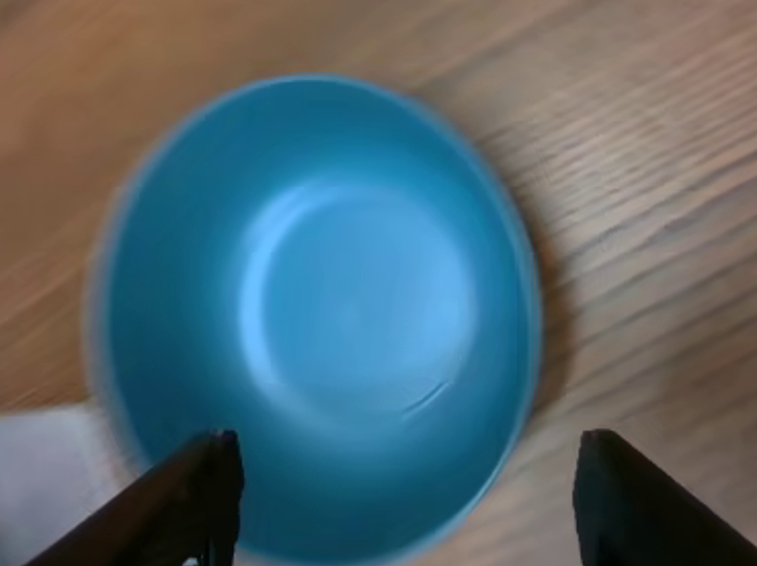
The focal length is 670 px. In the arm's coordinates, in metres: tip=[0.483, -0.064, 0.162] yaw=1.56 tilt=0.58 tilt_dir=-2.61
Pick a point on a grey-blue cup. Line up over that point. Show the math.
Grey-blue cup: at (312, 318)
Going straight down, the gripper lands at: (532, 349)
Gap right in the image ≈ -0.094 m
Gap up in the image ≈ 0.007 m
Image right, in the arm's axes = (cos(yaw), sin(yaw)) = (cos(1.56), sin(1.56)) = (0.011, 1.000)
Image up, in the arm's axes = (-sin(yaw), cos(yaw)) = (-1.000, 0.011)
Move = gap right · image right + gap up · image up = -0.094 · (0.011, 1.000) + 0.007 · (-1.000, 0.011) = (-0.008, -0.094) m
New position = tip + move = (0.483, -0.064) + (-0.008, -0.094) = (0.475, -0.158) m
Length of the move = √((-0.008)² + (-0.094)²) = 0.094 m
Already lined up (within 0.02 m)? 0.094 ≥ 0.02, so no
